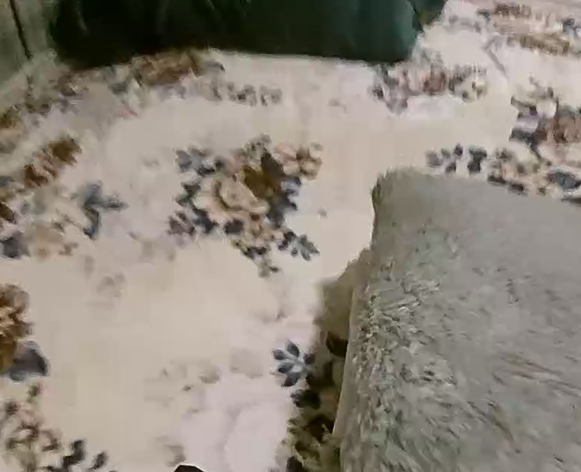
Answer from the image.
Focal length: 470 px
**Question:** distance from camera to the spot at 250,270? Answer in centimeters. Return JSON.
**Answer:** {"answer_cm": 41.0}

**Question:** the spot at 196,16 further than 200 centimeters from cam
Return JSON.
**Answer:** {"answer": false}

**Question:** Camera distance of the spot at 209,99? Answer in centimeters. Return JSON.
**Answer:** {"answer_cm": 62.3}

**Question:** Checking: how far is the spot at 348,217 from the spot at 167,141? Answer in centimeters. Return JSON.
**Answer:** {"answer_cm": 26.4}

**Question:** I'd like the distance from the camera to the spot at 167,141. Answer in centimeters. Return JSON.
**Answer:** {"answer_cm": 56.4}

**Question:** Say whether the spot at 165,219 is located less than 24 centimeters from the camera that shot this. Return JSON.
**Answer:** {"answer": false}

